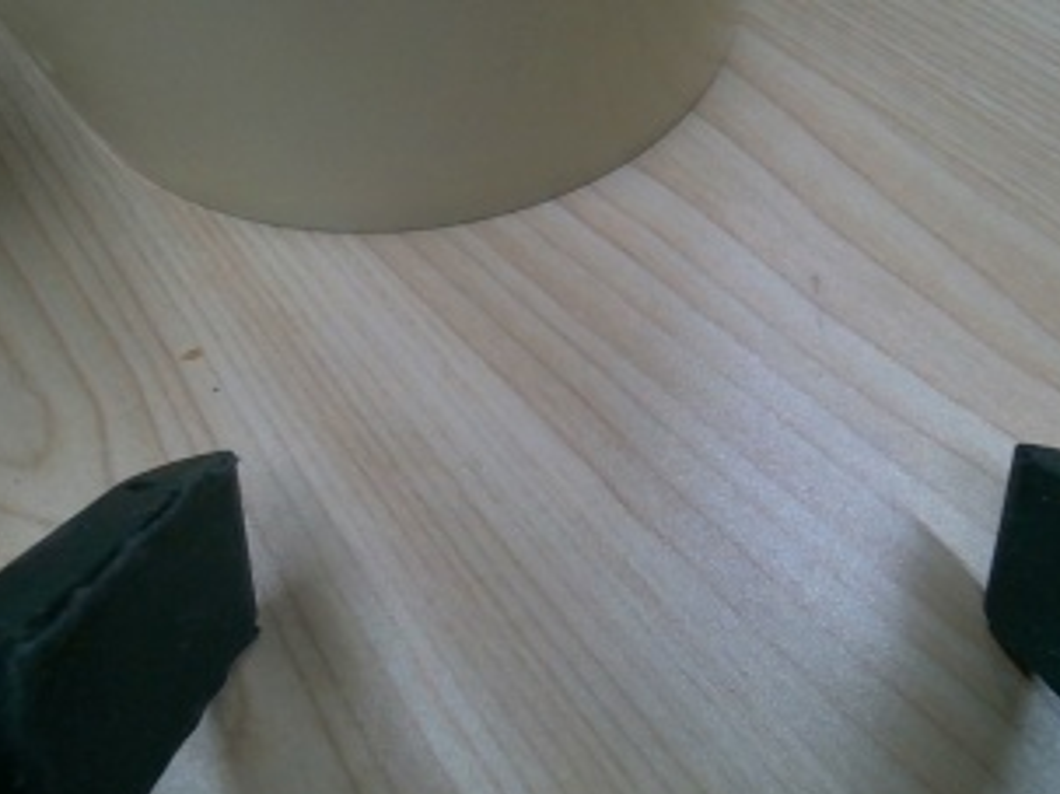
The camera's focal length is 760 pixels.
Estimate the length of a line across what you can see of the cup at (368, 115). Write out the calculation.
Actual span: about 9.8 cm
Edges: (82, 115), (683, 115)
Span in the image = 683 - 82 = 601 px
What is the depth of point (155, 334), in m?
0.12
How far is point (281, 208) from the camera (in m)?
0.12
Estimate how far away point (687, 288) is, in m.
0.12
